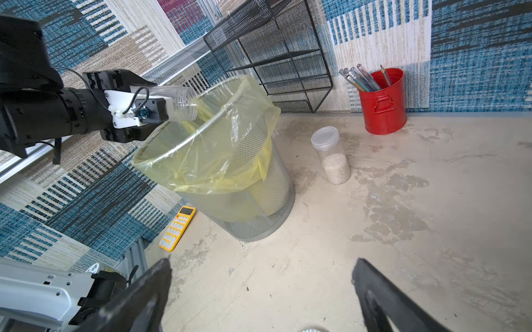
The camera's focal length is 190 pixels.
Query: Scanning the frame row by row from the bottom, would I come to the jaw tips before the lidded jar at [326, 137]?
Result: Yes.
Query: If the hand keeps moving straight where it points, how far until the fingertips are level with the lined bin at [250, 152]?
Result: 0.231 m.
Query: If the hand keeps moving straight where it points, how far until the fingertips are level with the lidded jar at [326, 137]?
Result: 0.301 m.
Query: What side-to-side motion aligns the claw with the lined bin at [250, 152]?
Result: Left 0.024 m.
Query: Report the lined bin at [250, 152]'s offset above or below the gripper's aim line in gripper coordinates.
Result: Down 0.037 m.
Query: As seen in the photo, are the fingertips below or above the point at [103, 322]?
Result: Above.
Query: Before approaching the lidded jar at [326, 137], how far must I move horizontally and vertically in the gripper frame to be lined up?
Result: Right 0.126 m, down 0.037 m.
